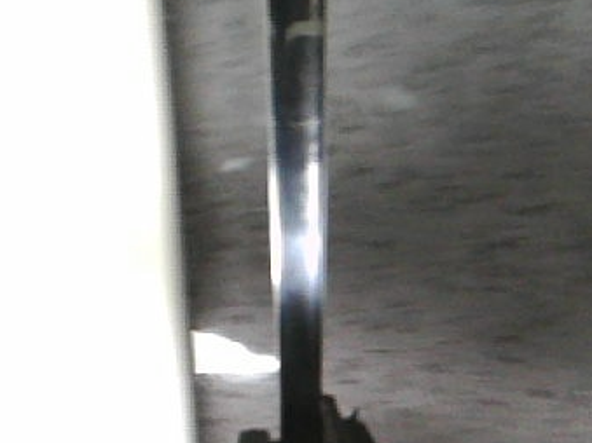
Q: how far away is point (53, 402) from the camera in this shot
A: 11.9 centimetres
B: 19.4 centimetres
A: B
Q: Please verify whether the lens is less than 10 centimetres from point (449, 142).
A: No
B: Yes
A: A
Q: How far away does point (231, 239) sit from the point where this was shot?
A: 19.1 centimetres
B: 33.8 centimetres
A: A
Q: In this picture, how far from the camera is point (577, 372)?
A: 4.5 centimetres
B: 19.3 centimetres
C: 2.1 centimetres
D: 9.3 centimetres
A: B
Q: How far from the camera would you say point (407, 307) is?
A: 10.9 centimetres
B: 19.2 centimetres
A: B
